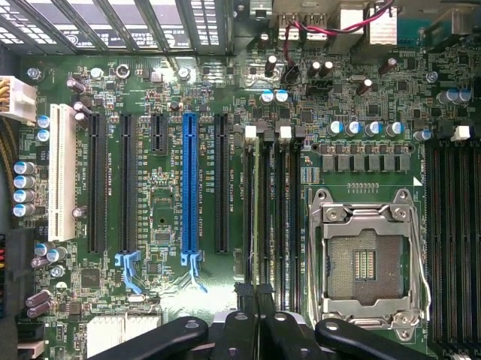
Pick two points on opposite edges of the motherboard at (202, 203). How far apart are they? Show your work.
Actual span ≈ 26.8 cm
Edges: (30, 206), (426, 200)
Span in pixels = √((426 - 30)² + (206 - 200)²) = 396 px
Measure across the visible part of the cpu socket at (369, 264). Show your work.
Actual span ≈ 8.0 cm
Edges: (307, 264), (424, 265)
Span in pixels = √((424 - 307)² + (265 - 264)²) = 117 px
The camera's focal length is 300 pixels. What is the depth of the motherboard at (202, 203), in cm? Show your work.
Distance = focal length · actual span / span in pixels = 300 · 26.8 / 396 = 20.3 cm
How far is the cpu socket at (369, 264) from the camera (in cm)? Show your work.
Distance = focal length · actual span / span in pixels = 300 · 8.0 / 117 = 20.5 cm
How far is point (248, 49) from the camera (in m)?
0.203
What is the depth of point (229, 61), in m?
0.202
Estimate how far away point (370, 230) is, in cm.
19.8
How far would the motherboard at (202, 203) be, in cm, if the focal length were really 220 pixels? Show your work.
Distance = focal length · actual span / span in pixels = 220 · 26.8 / 396 = 14.9 cm
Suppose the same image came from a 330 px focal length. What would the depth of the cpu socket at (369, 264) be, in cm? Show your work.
Distance = focal length · actual span / span in pixels = 330 · 8.0 / 117 = 22.6 cm
